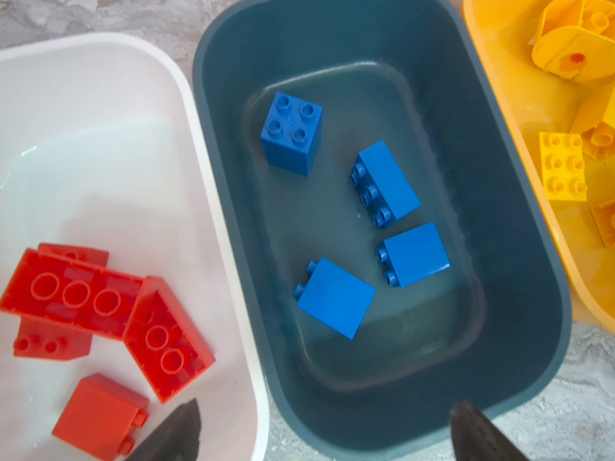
Which side of the frame, right or left, is free of the white tub at pixel (36, 143)? -> right
Would the centre of the photo get closer to the white tub at pixel (36, 143) if the white tub at pixel (36, 143) were nudged slightly rightward? -> yes
